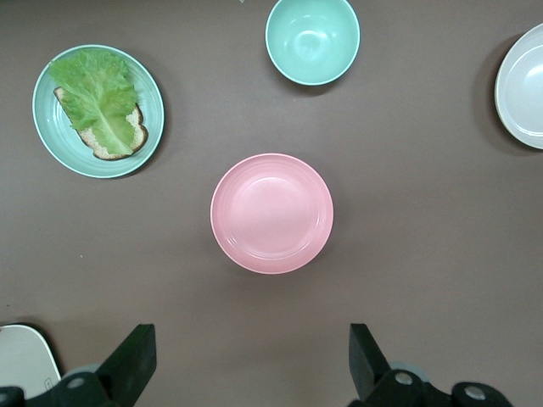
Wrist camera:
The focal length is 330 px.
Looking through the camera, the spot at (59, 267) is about 0.560 m away.
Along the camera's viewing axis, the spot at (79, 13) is 0.502 m out.
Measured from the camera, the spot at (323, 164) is 0.544 m away.
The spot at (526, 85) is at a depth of 0.522 m.
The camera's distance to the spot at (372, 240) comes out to 0.564 m.
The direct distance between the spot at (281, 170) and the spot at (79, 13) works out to 0.395 m.
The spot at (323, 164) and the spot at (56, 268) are 0.489 m apart.
